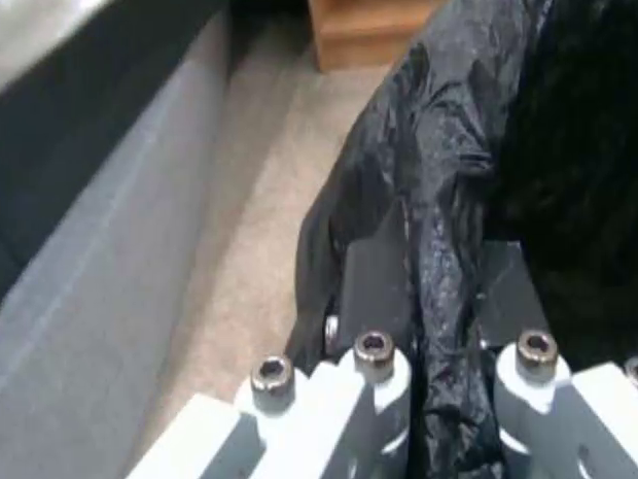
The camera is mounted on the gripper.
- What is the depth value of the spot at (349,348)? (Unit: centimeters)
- 9.6 centimeters
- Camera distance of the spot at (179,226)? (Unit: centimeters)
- 69.7 centimeters
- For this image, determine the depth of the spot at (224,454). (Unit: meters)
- 0.081 meters
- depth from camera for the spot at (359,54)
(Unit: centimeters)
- 102.3 centimeters
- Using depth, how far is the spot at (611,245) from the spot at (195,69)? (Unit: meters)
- 0.713 meters
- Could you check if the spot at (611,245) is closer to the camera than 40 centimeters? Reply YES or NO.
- YES
